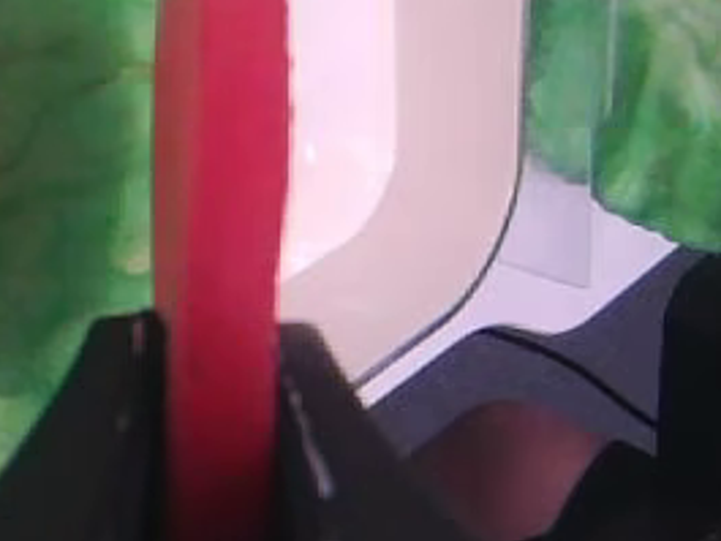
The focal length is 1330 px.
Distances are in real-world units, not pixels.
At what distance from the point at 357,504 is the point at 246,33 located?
0.111ft

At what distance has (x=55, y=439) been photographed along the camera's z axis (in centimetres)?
9.5

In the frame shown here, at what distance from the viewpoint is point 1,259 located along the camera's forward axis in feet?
0.589

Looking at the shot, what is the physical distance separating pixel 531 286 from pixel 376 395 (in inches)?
3.98

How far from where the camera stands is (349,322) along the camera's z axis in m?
0.265

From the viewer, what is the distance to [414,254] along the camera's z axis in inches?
11.02

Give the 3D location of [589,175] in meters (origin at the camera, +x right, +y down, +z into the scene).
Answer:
(0.050, -0.021, 0.303)

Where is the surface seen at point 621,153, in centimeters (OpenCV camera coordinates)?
(6.1, -2.8, 32.5)

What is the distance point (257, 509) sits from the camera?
99 millimetres

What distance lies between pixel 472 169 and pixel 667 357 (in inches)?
8.99

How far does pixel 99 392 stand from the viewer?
0.332 ft

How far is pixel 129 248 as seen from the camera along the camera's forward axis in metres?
0.198

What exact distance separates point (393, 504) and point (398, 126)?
199mm

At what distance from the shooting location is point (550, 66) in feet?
0.972

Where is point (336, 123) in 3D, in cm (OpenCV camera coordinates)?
(-0.5, -2.9, 26.8)

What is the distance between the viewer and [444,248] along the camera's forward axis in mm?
280
